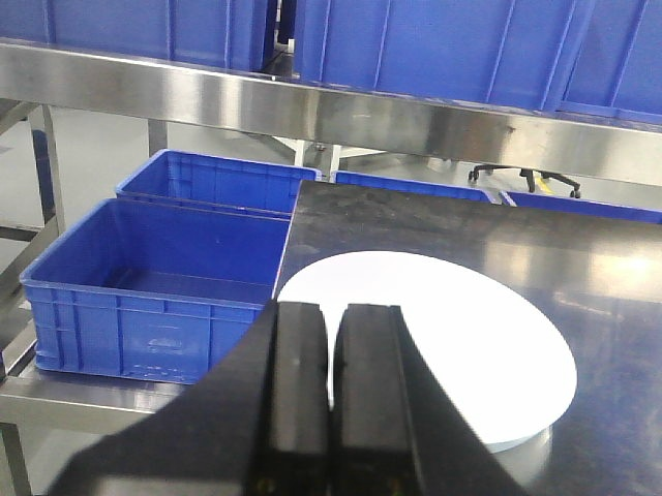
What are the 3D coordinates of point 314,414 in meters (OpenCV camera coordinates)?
(-0.001, 0.031, 0.083)

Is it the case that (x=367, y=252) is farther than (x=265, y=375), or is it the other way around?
(x=367, y=252)

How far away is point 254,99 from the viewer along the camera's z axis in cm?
55.8

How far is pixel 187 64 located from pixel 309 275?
0.334 m

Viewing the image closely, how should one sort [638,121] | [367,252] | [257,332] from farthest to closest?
1. [638,121]
2. [367,252]
3. [257,332]

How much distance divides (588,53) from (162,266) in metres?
0.890

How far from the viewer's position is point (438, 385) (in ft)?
0.288

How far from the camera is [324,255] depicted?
1.431 feet

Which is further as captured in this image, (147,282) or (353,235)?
(147,282)

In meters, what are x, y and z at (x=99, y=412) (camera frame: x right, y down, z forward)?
(-0.334, 0.290, 0.773)

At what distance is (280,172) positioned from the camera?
1.357 m

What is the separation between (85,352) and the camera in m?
0.820

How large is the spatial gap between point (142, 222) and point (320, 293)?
82.7 centimetres

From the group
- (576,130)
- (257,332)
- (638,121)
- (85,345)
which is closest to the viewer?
(257,332)

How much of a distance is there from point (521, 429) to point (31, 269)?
0.758 meters

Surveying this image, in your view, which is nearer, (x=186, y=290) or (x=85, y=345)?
(x=85, y=345)

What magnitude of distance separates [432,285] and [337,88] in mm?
273

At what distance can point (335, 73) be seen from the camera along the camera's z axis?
1.944 ft

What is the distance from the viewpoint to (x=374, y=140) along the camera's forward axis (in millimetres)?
571

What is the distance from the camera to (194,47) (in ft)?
1.895

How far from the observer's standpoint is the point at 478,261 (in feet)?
1.501

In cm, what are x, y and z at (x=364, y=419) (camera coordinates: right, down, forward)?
(0.6, 3.0, 7.8)

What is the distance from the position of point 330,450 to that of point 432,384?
0.021 m
